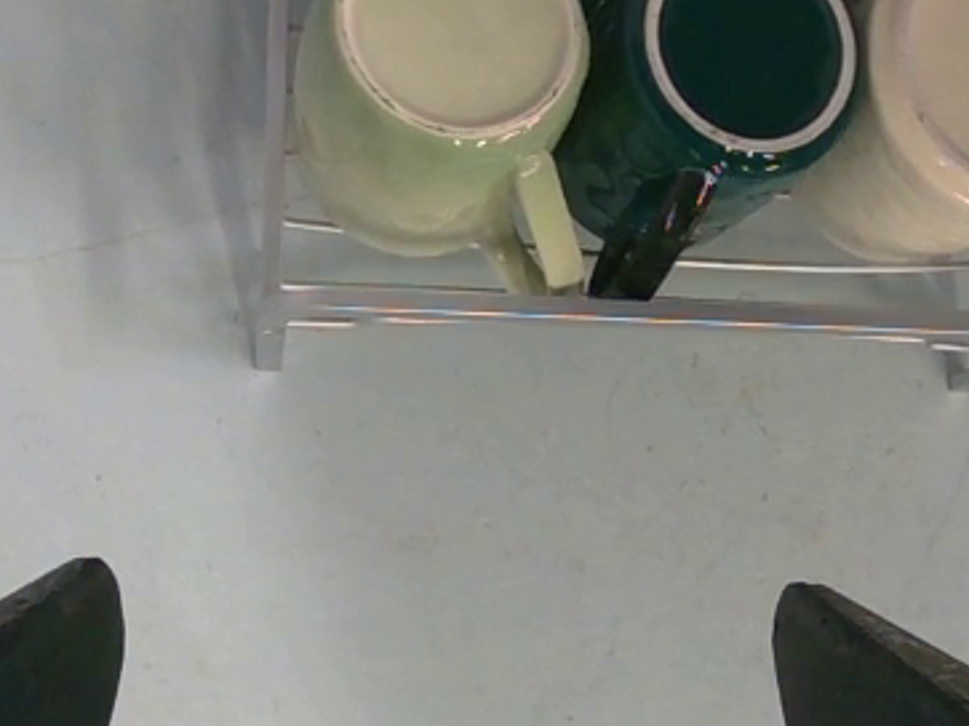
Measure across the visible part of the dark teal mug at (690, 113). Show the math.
Physical size ≈ 8.0 cm
Edge pixels: (601, 1), (762, 203)
Size in pixels = √((762 - 601)² + (203 - 1)²) = 258 px
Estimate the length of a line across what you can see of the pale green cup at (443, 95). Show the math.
Physical size ≈ 8.5 cm
Edge pixels: (294, 93), (575, 97)
Size in pixels = √((575 - 294)² + (97 - 93)²) = 281 px
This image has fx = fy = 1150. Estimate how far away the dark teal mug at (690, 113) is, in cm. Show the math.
Distance from the camera = focal length · physical size / size in pixels = 1150 · 8.0 / 258 = 35.7 cm
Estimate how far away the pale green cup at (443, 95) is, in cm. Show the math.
Distance from the camera = focal length · physical size / size in pixels = 1150 · 8.5 / 281 = 34.8 cm
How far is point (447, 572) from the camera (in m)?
0.448
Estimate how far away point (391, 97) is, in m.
0.320
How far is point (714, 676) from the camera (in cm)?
46.4
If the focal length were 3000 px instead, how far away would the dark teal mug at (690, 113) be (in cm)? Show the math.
Distance from the camera = focal length · physical size / size in pixels = 3000 · 8.0 / 258 = 93.0 cm
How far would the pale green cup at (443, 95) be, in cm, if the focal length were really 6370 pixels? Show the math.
Distance from the camera = focal length · physical size / size in pixels = 6370 · 8.5 / 281 = 192.7 cm
